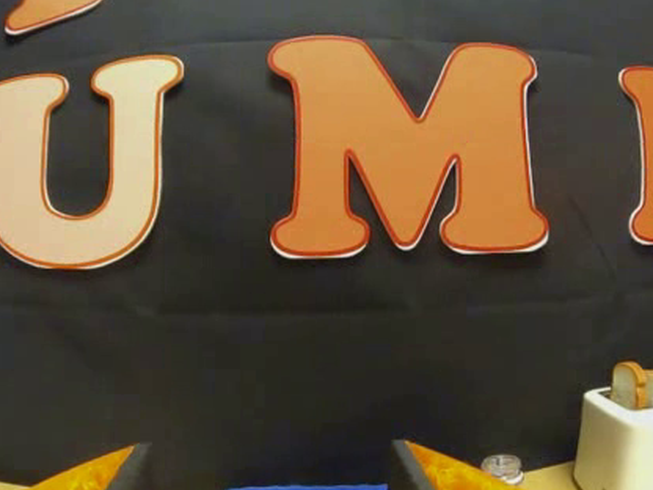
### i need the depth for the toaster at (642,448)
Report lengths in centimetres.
Looks like 43.4 cm.

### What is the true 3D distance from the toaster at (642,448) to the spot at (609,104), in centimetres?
50.6 cm or so.

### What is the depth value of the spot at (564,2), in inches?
25.0 in, roughly.

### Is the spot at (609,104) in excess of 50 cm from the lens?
Yes

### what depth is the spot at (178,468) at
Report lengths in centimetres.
Close to 62.5 cm.

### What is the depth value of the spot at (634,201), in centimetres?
It's about 59.8 cm away.

